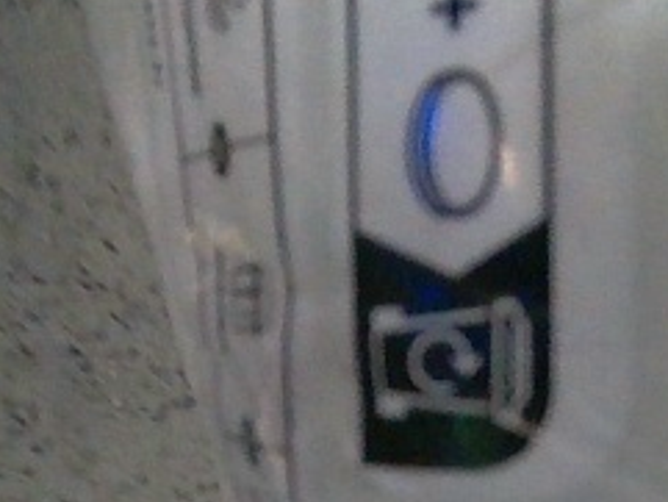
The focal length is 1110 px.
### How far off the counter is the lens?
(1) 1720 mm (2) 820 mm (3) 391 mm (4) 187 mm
(4) 187 mm

